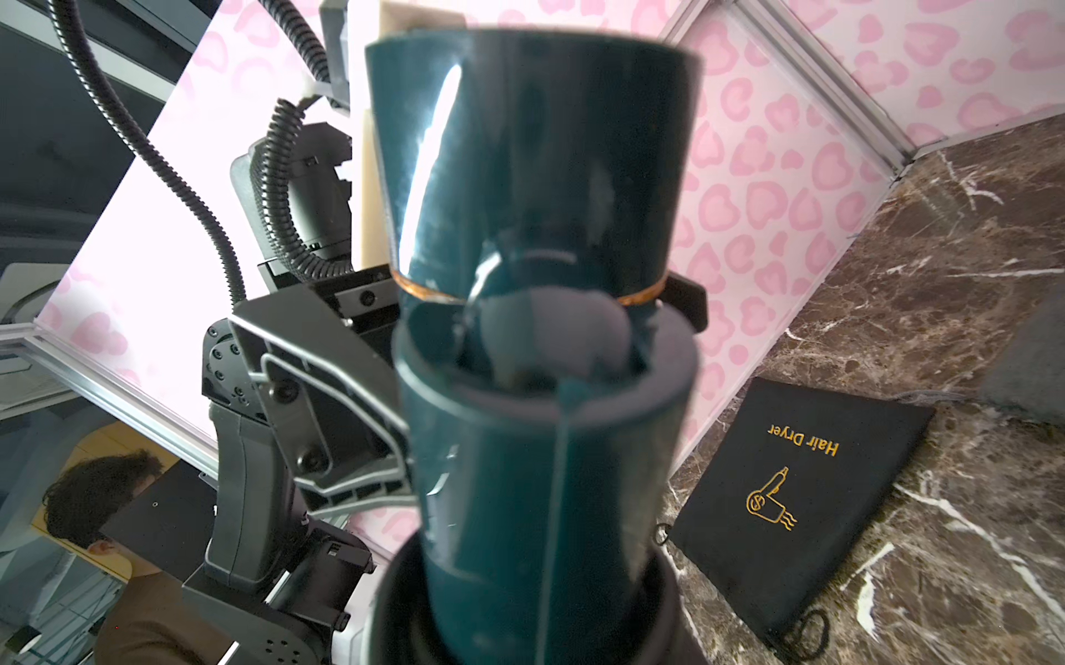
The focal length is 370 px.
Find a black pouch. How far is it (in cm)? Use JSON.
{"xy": [815, 449], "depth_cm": 40.9}
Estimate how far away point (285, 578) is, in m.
0.343
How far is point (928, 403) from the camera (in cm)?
35.3
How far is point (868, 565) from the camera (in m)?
0.319
